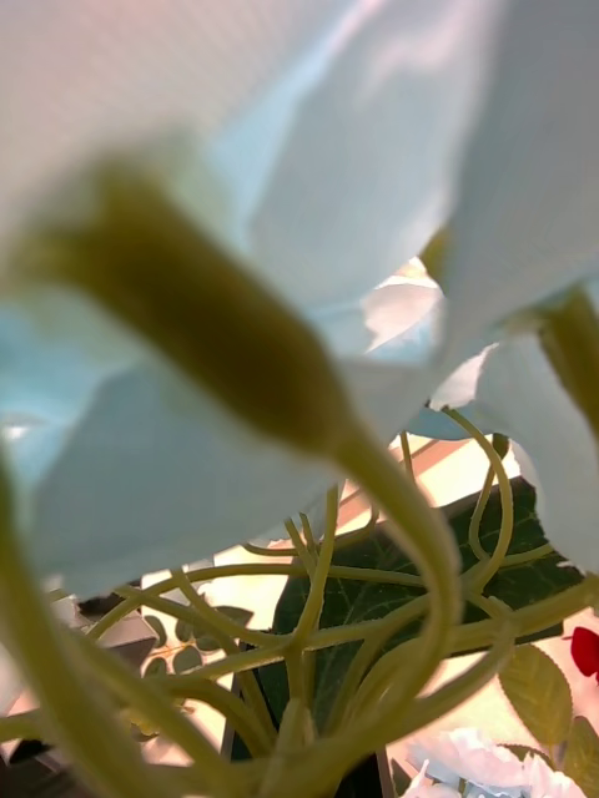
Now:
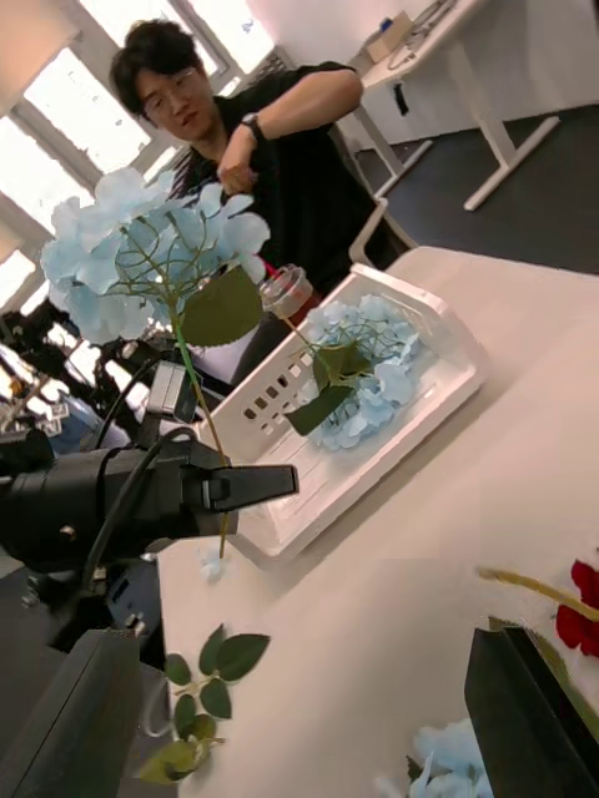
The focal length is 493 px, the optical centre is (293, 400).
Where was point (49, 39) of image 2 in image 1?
out of view
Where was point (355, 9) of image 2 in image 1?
out of view
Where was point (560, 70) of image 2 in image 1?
out of view
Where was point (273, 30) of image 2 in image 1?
out of view
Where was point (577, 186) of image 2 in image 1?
out of view
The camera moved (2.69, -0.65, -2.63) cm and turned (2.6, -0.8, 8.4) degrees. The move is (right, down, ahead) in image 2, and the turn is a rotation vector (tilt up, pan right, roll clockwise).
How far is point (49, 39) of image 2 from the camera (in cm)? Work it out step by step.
Same point in image 1: out of view, so can't triangulate
Depth by eye ≈ 352.0 cm
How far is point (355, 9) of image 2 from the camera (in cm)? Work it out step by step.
Same point in image 1: out of view, so can't triangulate
Depth by eye ≈ 276.6 cm
